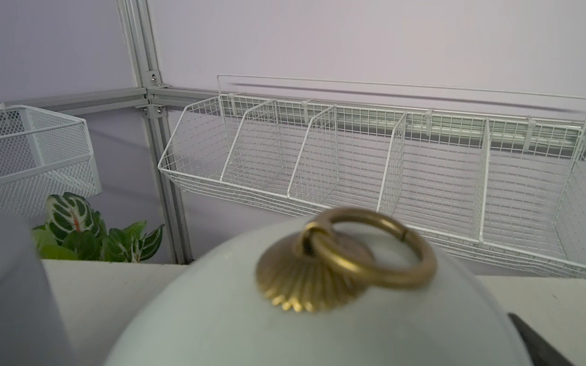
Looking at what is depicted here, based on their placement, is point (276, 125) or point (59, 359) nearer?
point (59, 359)

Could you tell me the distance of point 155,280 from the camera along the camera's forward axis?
8.02 inches

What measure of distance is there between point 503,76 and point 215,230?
632mm

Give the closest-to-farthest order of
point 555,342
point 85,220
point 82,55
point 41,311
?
point 41,311 < point 555,342 < point 85,220 < point 82,55

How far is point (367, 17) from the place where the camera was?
38.9cm

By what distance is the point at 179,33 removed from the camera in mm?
578

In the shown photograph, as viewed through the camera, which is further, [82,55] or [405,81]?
[82,55]

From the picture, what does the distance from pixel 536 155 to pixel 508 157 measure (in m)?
0.03

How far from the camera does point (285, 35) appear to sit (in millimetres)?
466

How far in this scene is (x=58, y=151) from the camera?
0.50m

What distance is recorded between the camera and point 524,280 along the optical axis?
16.5 centimetres

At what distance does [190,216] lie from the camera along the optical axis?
2.519 ft

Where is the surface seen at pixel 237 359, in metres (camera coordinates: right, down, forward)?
(-0.008, 0.024, 0.048)

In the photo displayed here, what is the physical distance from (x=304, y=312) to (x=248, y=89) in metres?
0.52

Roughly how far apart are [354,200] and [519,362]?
43.6cm

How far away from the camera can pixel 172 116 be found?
0.66 m

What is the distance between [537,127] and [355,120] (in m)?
0.23

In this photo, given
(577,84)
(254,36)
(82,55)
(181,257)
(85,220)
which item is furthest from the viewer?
(181,257)

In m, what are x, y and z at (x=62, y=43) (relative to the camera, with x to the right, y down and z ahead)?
(-0.362, -0.211, 0.547)

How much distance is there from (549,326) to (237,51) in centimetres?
52.4

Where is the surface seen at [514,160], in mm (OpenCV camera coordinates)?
(286, -27, 346)

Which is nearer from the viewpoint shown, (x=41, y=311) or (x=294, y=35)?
(x=41, y=311)

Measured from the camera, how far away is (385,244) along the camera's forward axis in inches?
2.64
